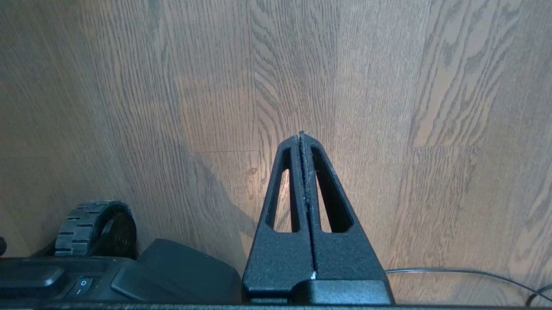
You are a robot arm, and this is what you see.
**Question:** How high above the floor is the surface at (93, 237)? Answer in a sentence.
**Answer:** Its height is 10.8 cm.

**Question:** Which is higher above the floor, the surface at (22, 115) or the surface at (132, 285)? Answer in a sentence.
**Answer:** The surface at (132, 285) is higher.

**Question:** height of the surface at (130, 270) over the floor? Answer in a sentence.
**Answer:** It's 18.2 cm up.

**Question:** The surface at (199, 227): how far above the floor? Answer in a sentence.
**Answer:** Its height is 0.0 cm.

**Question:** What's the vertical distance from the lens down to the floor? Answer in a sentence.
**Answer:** It's 43.7 cm up.

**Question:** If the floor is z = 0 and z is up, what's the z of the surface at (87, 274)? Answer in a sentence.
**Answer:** It's 18.8 cm up.

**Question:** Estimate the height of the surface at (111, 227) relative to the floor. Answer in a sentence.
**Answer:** It's 7.9 cm up.

